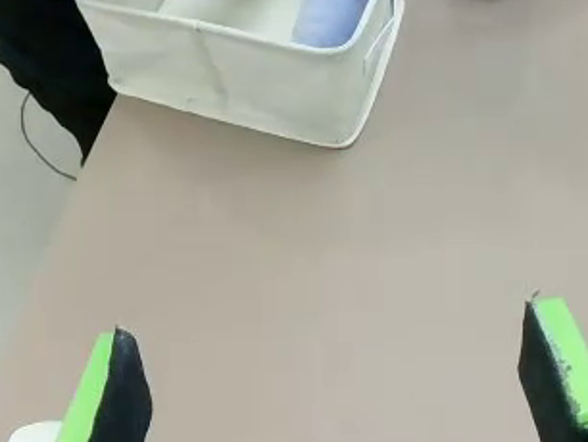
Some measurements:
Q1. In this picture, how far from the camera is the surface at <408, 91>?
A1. 700 mm

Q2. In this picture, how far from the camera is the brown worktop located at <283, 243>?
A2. 635 mm

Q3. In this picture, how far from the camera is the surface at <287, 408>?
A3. 569 mm

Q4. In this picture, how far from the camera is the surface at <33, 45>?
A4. 825 mm

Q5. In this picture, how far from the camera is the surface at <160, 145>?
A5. 690 mm

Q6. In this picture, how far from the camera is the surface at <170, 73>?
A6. 661 mm

